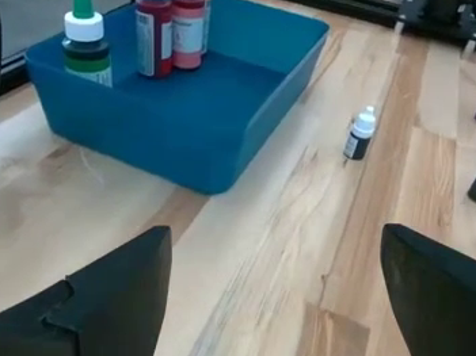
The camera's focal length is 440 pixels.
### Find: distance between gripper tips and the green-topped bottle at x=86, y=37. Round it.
11 in

